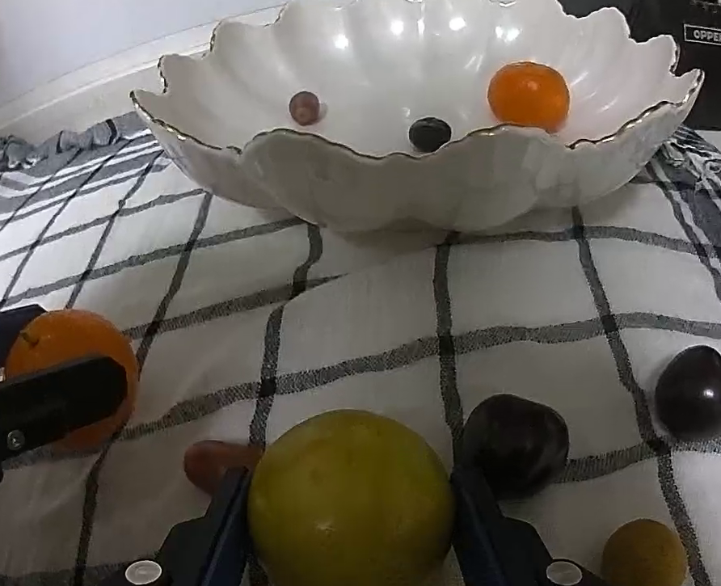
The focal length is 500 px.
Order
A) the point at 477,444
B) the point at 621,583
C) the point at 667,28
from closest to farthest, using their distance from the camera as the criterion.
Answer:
1. the point at 621,583
2. the point at 477,444
3. the point at 667,28

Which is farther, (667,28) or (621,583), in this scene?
(667,28)

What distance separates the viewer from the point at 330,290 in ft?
0.618

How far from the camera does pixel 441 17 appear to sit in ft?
1.069

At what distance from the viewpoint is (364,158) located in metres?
0.141

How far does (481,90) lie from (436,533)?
0.933 ft

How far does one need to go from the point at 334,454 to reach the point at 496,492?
0.166 feet

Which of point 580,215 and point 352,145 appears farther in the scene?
point 352,145

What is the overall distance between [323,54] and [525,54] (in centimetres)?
14.0

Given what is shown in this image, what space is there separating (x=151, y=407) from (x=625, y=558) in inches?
6.09

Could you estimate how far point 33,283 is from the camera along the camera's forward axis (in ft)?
0.772

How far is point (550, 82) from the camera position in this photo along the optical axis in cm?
23.5

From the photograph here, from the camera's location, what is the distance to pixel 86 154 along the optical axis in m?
0.357

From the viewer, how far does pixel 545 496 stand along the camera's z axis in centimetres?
12.2

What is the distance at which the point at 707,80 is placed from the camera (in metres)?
0.247

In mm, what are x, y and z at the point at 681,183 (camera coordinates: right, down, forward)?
(170, -62, 222)

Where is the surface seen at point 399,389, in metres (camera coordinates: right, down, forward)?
(0.012, 0.030, 0.154)

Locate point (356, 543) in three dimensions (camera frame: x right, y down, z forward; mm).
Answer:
(-1, 47, 85)

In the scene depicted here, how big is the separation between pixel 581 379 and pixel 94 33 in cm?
45.5

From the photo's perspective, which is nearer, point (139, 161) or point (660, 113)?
point (660, 113)

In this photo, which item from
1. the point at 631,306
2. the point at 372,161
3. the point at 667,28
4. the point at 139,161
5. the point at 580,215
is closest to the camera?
the point at 372,161

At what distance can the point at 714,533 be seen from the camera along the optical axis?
0.332 feet

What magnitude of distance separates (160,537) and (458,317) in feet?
0.402
